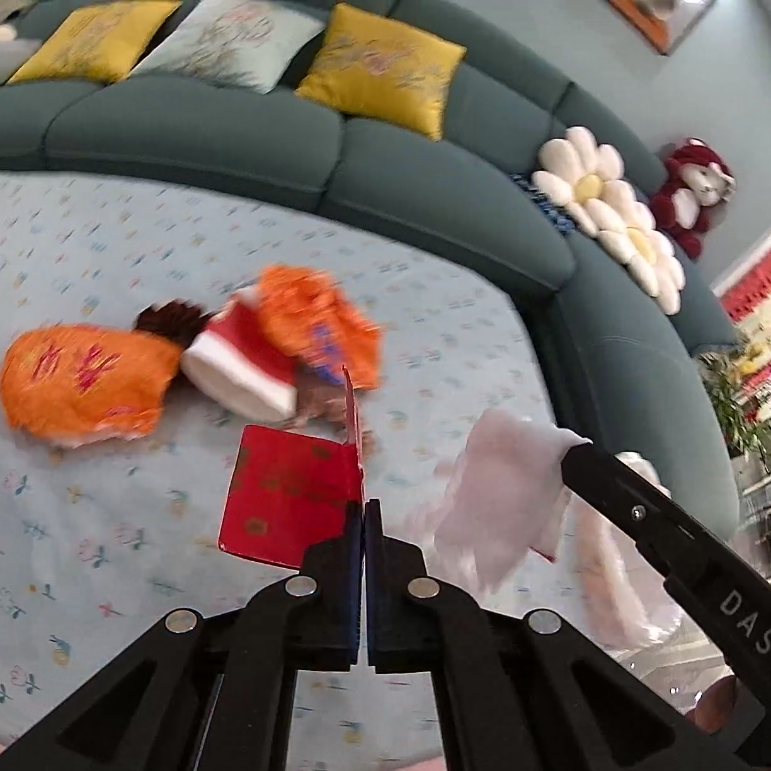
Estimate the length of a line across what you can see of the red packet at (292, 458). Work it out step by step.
Real span ≈ 4.8 cm
Opposite edges: (239, 446), (362, 474)
Span in pixels = √((362 − 239)² + (474 − 446)²) = 126 px
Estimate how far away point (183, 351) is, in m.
0.26
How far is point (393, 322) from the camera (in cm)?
40.0
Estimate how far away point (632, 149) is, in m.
1.09
